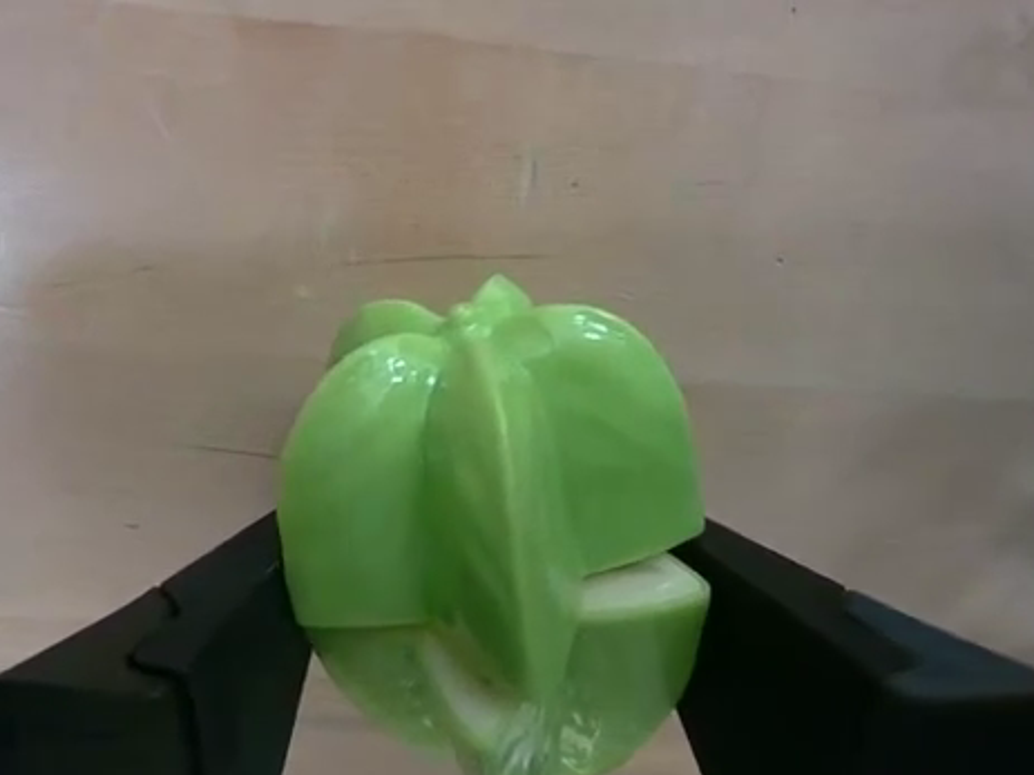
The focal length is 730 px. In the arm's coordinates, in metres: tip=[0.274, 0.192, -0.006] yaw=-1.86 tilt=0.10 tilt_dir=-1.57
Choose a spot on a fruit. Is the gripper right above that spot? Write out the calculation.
Fruit: pixel (485, 548)
Where the gripper would land: (491, 535)
Error right in the picture ≈ -0.006 m
Error up in the picture ≈ 0.015 m
Picture right, in the arm's axes = (cos(yaw), sin(yaw)) = (cos(-1.86), sin(-1.86)) = (-0.285, -0.958)
Picture up, in the arm's axes = (-sin(yaw), cos(yaw)) = (0.958, -0.285)
Move = error right × picture right + error up × picture up = -0.006 × (-0.285, -0.958) + 0.015 × (0.958, -0.285) = (0.016, 0.001) m
Target = tip + move = (0.274, 0.192) + (0.016, 0.001) = (0.290, 0.193) m
Length of the move = √(0.016² + 0.001²) = 0.016 m
Lined up (within 0.02 m)? 0.016 < 0.02, so yes
